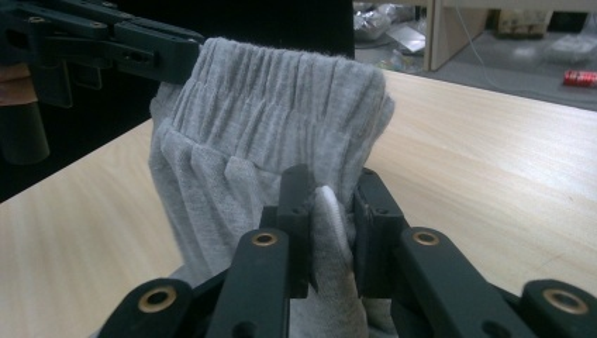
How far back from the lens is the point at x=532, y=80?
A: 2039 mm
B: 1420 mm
B
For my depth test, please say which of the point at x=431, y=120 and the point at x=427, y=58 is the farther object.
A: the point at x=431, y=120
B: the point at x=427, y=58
B
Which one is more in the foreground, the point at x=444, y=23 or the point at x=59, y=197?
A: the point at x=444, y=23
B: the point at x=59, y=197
B
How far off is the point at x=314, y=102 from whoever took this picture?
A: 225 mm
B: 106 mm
B
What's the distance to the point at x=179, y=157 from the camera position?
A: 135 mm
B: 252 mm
A
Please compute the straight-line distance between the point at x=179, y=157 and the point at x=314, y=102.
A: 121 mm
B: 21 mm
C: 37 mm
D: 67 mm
D
